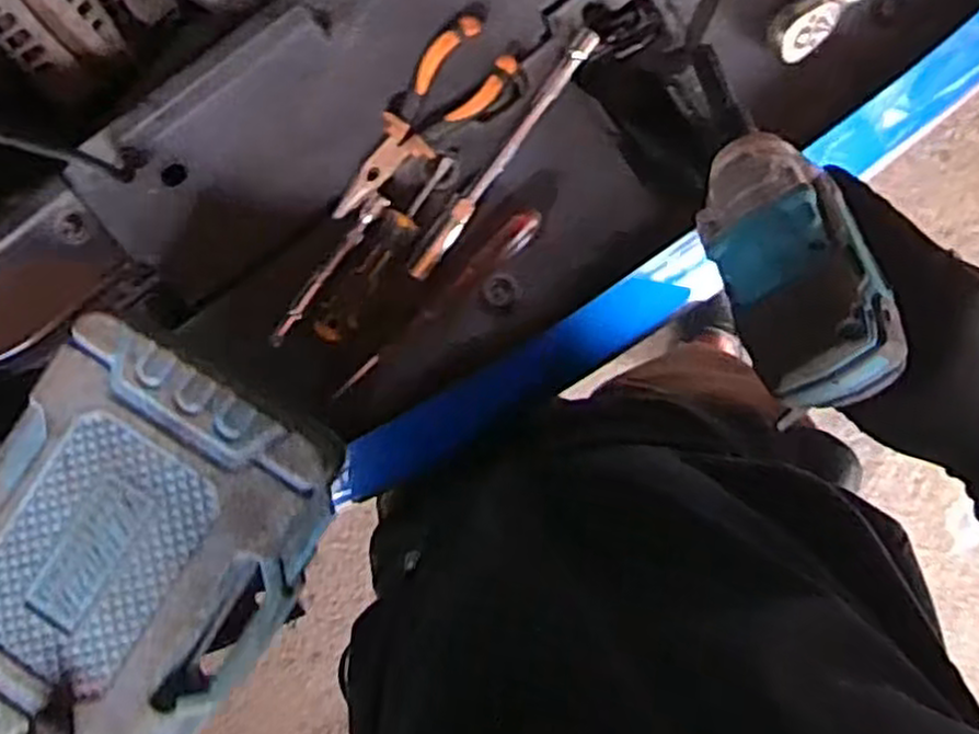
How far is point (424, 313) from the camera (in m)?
0.564
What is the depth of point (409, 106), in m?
0.541
